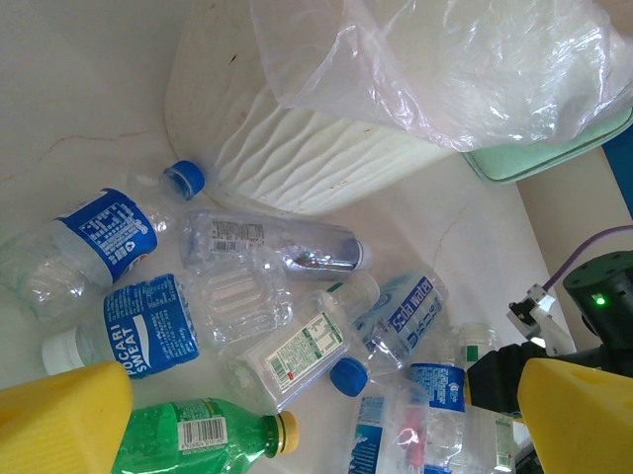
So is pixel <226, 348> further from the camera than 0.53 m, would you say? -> No.
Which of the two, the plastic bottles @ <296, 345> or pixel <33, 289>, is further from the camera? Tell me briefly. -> Depth comparison of the plastic bottles @ <296, 345> and pixel <33, 289>: the farther is the plastic bottles @ <296, 345>.
